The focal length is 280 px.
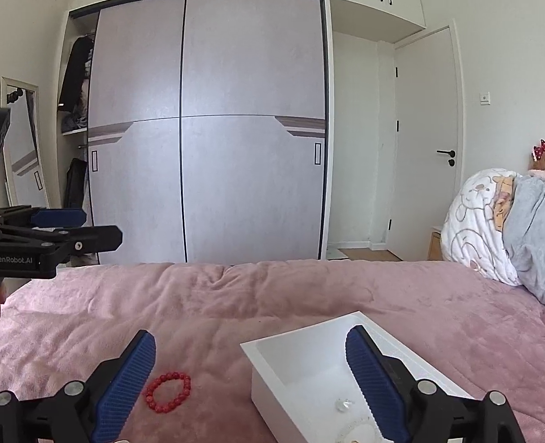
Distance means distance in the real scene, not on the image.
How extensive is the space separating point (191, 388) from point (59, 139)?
1.93m

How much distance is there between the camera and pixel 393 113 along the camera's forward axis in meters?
2.33

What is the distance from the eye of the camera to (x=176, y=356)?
0.36 metres

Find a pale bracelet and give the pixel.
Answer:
[358,435]

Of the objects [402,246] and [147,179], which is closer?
[147,179]

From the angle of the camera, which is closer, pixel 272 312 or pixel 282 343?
pixel 282 343

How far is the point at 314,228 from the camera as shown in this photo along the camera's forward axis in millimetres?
1871

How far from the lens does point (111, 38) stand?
1332mm

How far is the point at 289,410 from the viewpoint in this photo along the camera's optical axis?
19.7cm

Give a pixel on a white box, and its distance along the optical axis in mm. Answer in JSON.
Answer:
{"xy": [297, 347], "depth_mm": 323}

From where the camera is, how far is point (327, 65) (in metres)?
1.62

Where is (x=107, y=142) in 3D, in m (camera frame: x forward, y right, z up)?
(1.512, -1.055, 0.547)

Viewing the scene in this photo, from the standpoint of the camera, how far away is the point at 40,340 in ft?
1.03

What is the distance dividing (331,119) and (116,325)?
1.71 meters

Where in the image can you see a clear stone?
(344,404)

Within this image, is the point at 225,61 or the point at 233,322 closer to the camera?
the point at 233,322

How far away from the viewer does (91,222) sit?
63.22 inches

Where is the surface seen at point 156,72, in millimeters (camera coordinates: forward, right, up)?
(1459, -706, 977)

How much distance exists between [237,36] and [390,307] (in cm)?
173.1

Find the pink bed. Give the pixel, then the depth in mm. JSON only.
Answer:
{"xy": [207, 298], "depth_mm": 528}

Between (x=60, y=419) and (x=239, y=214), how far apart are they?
5.628ft
